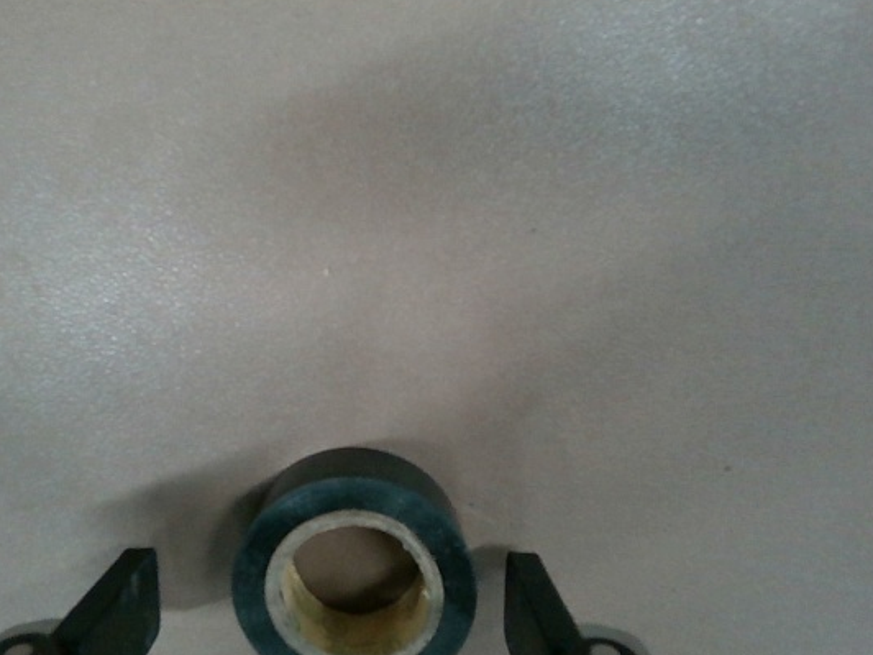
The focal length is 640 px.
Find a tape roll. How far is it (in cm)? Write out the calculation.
Location: (383, 652)
Endpoints: (254, 522), (467, 632)
Span in pixels = sqrt((467 - 254)**2 + (632 - 522)**2) = 240 px
Real span ~ 5.0 cm
Depth = focal length * real span / span in pixels = 640 * 5.0 / 240 = 13.3 cm
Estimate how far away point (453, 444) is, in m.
0.142
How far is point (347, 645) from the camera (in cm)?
13.9
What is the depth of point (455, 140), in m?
0.128
